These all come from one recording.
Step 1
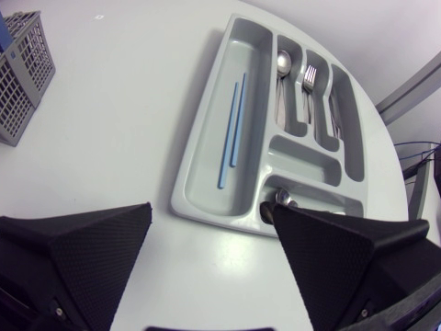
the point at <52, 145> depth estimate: 20 centimetres
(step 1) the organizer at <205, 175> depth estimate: 25 centimetres
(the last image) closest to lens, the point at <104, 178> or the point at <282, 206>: the point at <282, 206>
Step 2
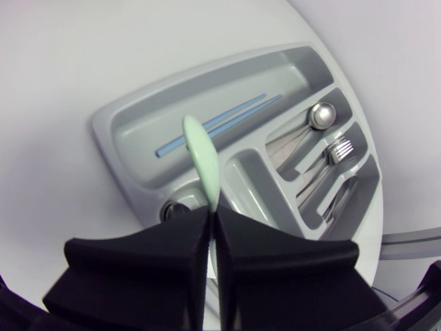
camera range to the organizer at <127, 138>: 18 centimetres
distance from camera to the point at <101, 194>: 16 centimetres
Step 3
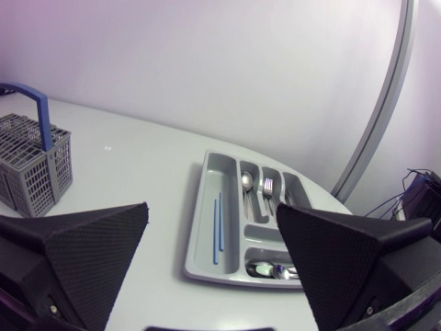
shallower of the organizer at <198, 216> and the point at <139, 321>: the point at <139, 321>
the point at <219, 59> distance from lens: 66 centimetres
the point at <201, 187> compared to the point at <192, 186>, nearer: the point at <201, 187>
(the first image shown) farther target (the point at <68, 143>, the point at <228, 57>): the point at <228, 57>
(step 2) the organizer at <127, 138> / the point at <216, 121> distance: 10 centimetres
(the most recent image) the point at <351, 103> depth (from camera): 74 centimetres
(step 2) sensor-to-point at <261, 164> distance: 20 centimetres
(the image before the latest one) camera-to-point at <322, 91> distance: 26 centimetres
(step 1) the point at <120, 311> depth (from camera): 17 centimetres
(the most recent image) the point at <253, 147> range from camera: 84 centimetres
